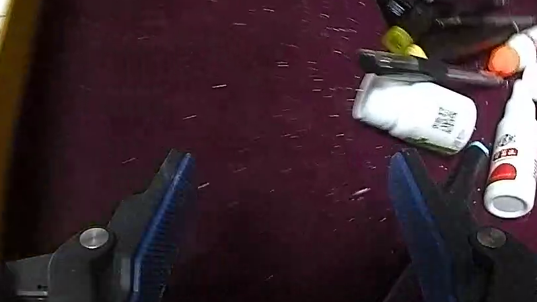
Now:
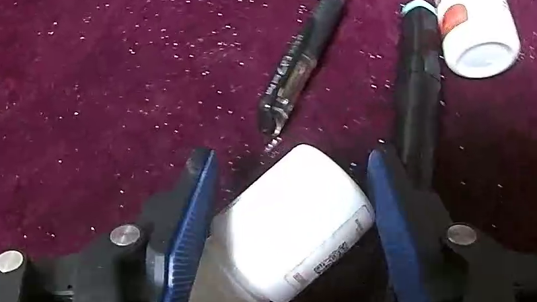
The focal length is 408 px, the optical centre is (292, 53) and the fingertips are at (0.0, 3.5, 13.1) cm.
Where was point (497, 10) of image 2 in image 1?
[530, 180]
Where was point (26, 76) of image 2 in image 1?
[177, 21]
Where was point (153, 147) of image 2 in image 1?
[277, 148]
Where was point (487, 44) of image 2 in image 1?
[514, 198]
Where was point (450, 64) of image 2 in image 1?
[485, 199]
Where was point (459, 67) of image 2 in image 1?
[489, 204]
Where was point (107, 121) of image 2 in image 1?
[245, 107]
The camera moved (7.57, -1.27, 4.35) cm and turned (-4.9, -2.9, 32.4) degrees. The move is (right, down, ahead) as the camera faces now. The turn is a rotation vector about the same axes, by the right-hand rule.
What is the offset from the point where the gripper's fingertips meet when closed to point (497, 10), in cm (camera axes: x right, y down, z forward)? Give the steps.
In image 1: (530, 180)
Lens distortion: too large to triangulate
Estimated depth ≈ 13.7 cm
Right of the camera ≈ 7.6 cm
Down from the camera ≈ -1.6 cm
Offset = (right, down, depth) − fingertips = (7.6, -1.6, 13.7) − (0.0, 3.5, 13.1) = (7.6, -5.1, 0.6) cm
Between the fingers? no
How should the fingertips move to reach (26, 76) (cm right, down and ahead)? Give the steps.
In image 1: (177, 21)
Lens distortion: too large to triangulate
Estimated depth ≈ 17.1 cm
Right of the camera ≈ -13.2 cm
Down from the camera ≈ 1.2 cm
Offset = (right, down, depth) − fingertips = (-13.2, 1.2, 17.1) − (0.0, 3.5, 13.1) = (-13.2, -2.3, 4.0) cm
Between the fingers? no
